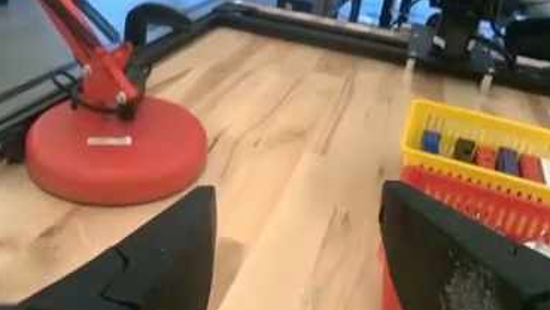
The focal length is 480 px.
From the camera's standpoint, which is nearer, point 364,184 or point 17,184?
point 17,184

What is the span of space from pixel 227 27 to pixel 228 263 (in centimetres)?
53.6

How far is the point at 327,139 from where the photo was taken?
48.8 centimetres

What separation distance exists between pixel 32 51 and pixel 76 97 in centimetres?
275.7

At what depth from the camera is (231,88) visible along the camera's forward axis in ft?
1.849

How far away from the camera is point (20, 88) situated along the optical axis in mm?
2354

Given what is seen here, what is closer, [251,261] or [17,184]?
[251,261]

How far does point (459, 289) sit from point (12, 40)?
10.872 ft

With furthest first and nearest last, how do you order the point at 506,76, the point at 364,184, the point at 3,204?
the point at 506,76, the point at 364,184, the point at 3,204

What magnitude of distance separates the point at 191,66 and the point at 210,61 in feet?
0.116

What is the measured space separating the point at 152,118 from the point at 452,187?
0.251 m

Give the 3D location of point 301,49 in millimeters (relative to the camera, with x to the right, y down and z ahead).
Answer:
(40, -161, 728)

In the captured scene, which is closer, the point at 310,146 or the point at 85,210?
the point at 85,210

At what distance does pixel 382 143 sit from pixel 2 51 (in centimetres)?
284.8

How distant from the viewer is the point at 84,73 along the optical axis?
0.376 meters

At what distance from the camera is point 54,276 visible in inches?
11.46

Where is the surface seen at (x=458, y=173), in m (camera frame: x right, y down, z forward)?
(0.135, 0.013, 0.362)

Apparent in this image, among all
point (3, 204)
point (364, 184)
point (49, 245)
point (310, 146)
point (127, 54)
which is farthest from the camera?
point (310, 146)

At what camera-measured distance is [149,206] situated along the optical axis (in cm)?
36.1

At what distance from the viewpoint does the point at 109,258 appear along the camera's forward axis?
0.070m

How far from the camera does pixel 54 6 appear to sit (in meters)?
0.362

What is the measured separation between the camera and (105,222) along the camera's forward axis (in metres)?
0.337

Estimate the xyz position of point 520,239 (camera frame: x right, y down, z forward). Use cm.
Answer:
(17.0, 5.8, 34.5)
